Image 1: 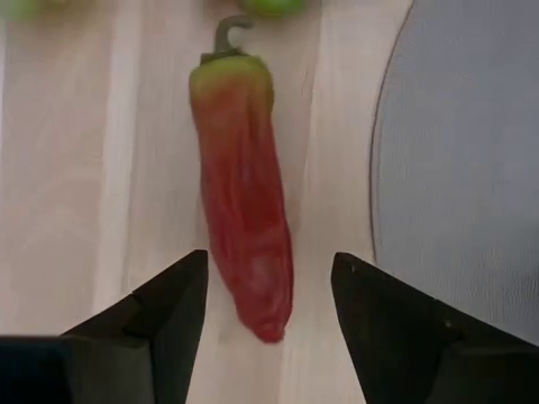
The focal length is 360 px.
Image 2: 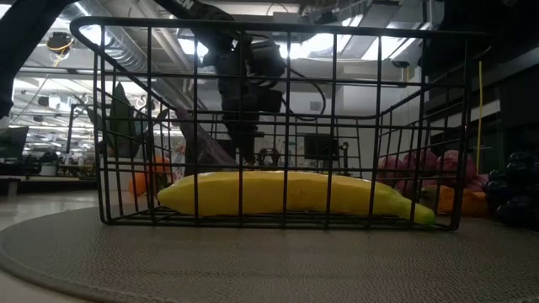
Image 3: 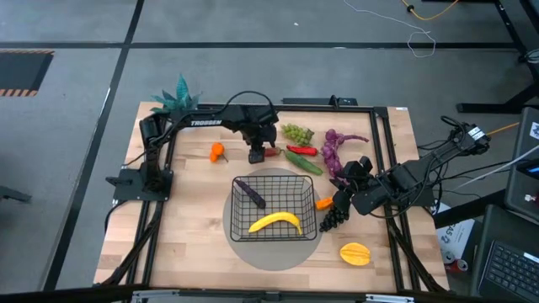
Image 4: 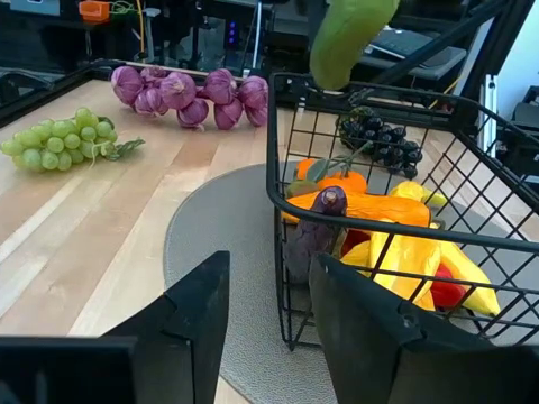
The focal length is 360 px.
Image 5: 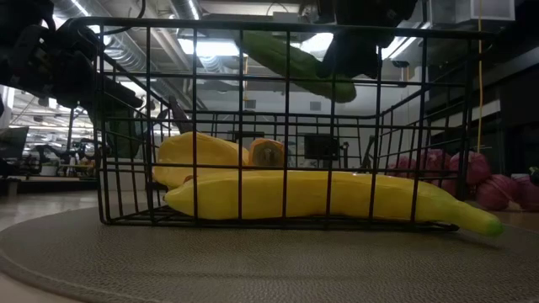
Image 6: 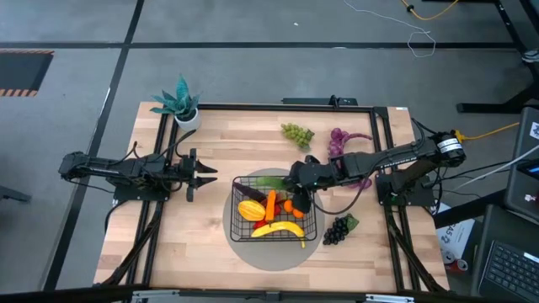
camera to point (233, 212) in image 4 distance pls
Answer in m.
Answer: 0.393 m
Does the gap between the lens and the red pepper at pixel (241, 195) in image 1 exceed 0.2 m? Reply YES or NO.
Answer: NO
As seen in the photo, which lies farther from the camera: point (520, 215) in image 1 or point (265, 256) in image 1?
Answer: point (520, 215) in image 1
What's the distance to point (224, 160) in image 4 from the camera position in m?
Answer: 0.494 m
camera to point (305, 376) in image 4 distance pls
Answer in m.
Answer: 0.245 m
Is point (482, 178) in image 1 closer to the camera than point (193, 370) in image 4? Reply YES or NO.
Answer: NO
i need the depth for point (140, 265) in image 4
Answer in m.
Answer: 0.305 m
